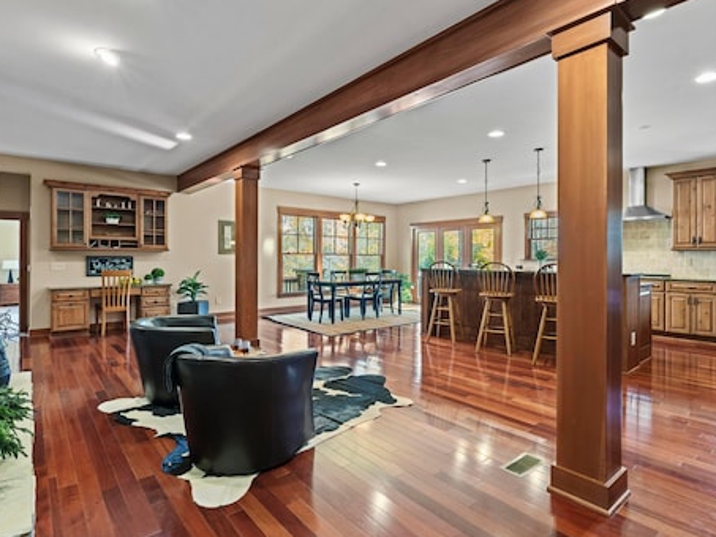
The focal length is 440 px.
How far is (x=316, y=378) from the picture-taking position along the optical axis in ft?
14.4

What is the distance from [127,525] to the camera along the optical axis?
6.85ft

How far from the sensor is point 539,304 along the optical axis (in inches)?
213

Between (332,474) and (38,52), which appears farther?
(38,52)

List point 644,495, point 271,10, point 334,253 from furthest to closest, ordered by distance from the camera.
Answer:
point 334,253 > point 271,10 > point 644,495

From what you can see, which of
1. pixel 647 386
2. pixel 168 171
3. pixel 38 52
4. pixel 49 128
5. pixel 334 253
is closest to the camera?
pixel 38 52

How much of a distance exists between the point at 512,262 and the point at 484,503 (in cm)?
778

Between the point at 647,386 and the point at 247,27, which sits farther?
the point at 647,386

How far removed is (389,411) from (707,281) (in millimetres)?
5281

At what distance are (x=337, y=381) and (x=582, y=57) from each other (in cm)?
331

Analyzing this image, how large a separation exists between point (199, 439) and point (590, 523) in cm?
209

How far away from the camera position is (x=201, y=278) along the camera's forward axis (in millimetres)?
8556

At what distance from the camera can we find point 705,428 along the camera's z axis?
10.1 feet

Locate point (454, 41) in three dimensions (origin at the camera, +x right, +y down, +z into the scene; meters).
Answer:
(0.62, -1.45, 2.80)

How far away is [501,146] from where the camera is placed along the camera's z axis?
19.2 feet

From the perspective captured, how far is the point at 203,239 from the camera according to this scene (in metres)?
8.59

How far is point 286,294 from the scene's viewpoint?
10082mm

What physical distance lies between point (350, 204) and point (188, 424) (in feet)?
29.5

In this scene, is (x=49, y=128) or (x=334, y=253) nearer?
(x=49, y=128)

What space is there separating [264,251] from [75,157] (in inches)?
155

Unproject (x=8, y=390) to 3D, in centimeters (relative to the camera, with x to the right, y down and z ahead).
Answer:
(-162, 57, 209)

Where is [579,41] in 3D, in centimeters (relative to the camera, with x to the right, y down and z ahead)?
(111, -113, 216)

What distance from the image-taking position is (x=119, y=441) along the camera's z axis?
9.90 feet
